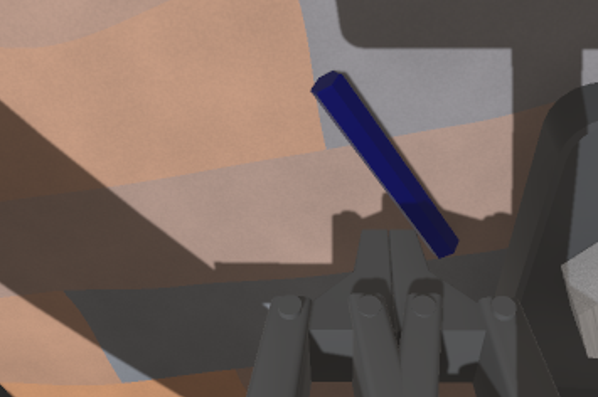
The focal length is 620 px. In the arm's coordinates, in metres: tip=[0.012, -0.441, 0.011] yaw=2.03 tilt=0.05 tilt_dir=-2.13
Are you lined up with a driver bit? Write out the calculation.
Driver bit: at (384, 162)
Spot straight below the gripper: (383, 187)
Offset right in the image ≈ -0.001 m
Offset up in the image ≈ 0.015 m
Image right, in the arm's axes = (cos(yaw), sin(yaw)) = (cos(2.03), sin(2.03)) = (-0.443, 0.896)
Image up, in the arm's axes = (-sin(yaw), cos(yaw)) = (-0.896, -0.443)
Move = offset right × image right + offset up × image up = -0.001 × (-0.443, 0.896) + 0.015 × (-0.896, -0.443) = (-0.013, -0.008) m
Goal = tip + move = (0.012, -0.441) + (-0.013, -0.008) = (-0.001, -0.449) m
Length of the move = √((-0.013)² + (-0.008)²) = 0.015 m
Lined up (within 0.02 m)? 0.015 < 0.02, so yes
